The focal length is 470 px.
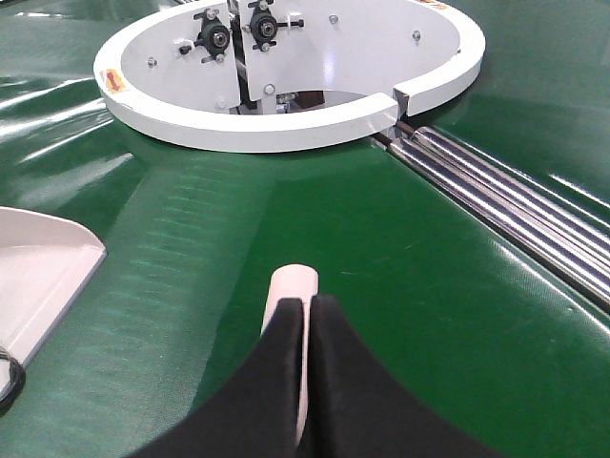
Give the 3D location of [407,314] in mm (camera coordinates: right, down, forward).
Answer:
(88, 87, 405)

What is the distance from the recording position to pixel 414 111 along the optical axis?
2.108 ft

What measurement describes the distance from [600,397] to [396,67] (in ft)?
2.653

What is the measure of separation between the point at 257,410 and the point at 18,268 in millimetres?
474

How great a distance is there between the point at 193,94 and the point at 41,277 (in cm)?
61.8

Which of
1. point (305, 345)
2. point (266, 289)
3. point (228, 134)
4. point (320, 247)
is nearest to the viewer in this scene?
point (305, 345)

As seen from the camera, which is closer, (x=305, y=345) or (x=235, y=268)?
(x=305, y=345)

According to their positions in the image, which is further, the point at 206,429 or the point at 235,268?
the point at 235,268

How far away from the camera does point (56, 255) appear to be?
18.59 inches

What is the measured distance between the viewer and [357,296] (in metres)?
0.422

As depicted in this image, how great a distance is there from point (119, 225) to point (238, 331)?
198mm

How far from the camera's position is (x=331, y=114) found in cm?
59.6

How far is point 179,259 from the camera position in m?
0.465

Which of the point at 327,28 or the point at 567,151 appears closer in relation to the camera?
the point at 567,151

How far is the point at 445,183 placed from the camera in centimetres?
54.7

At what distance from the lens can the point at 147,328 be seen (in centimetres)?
40.4

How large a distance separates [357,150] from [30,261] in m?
0.384

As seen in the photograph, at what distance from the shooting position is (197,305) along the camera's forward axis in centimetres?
42.0

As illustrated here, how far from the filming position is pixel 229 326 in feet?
1.321

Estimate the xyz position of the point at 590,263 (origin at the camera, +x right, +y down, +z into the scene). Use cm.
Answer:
(26.7, 4.7, 44.4)

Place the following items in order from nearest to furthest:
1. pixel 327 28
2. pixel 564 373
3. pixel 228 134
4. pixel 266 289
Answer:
pixel 564 373 < pixel 266 289 < pixel 228 134 < pixel 327 28

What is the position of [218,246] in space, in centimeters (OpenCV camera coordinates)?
(-8.6, 3.4, 47.7)

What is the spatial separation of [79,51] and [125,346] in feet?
2.287
